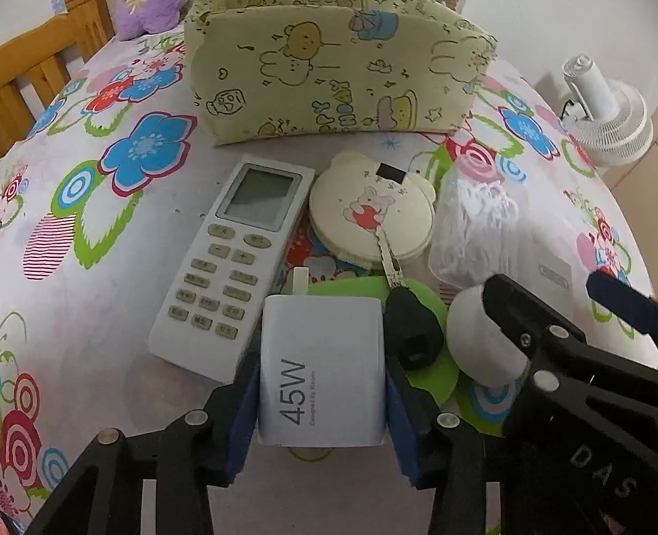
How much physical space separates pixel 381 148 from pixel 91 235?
209 millimetres

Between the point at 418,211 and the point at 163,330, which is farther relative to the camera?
the point at 418,211

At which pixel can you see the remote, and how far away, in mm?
(236, 262), 135 mm

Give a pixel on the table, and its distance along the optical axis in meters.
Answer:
(82, 326), 0.128 meters

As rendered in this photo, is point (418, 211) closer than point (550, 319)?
No

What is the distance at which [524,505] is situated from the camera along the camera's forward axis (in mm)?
43

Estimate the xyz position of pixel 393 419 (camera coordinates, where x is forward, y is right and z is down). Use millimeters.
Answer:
(90, 22, 50)

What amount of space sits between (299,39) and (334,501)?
22.9 cm

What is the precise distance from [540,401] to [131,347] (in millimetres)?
169

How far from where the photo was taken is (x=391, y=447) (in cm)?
12.1

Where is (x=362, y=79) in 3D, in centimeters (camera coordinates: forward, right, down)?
(16.4, 2.1, -11.8)

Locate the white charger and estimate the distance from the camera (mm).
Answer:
(323, 371), 101 mm

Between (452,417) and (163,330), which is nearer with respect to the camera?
(452,417)

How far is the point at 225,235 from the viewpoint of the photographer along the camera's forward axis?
13.9 centimetres

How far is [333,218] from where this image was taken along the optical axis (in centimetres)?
16.3

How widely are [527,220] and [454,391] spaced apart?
0.474 ft

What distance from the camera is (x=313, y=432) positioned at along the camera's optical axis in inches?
3.61

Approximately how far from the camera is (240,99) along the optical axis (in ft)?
0.525

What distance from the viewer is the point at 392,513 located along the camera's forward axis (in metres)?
0.106

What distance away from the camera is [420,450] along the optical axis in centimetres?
6.8
